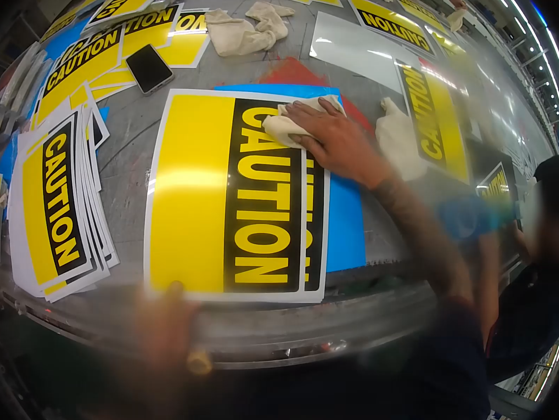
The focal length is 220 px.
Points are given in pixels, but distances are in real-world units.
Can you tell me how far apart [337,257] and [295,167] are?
163 mm

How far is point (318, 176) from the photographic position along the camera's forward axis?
35.0cm

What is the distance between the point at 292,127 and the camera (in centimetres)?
31.8

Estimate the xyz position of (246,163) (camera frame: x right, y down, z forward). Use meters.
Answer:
(-0.052, -0.074, 0.332)

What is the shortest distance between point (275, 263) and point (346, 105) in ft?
1.084

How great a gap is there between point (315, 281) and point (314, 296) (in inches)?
1.01

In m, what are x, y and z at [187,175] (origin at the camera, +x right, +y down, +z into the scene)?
(-0.139, -0.053, 0.303)

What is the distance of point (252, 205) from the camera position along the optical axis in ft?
1.071

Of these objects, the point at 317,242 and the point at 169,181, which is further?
the point at 317,242

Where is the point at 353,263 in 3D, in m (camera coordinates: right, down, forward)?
(0.126, 0.091, 0.348)

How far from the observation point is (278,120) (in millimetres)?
319

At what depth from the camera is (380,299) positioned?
348mm

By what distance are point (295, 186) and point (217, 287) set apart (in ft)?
0.652

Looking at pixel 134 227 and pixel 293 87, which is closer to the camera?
pixel 134 227

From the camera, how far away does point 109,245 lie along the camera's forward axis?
286 millimetres

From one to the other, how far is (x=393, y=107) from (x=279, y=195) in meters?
0.306

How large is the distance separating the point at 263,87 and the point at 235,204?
230 millimetres

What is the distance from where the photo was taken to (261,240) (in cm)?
32.2

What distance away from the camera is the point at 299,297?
1.049 feet

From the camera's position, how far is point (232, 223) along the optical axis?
0.316m
